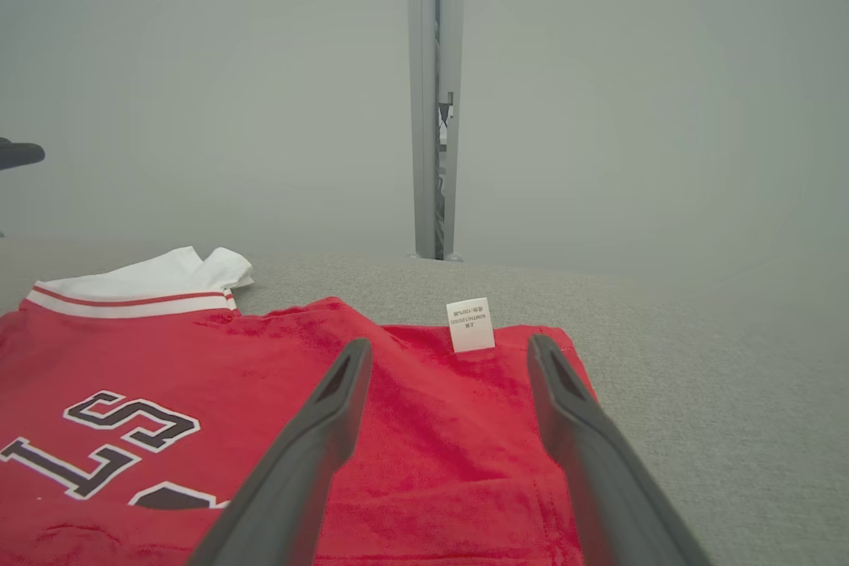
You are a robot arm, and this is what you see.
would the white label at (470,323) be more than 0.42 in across Yes.
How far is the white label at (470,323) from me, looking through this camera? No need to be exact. 9 in.
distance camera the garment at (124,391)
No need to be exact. About 8 in from the camera.
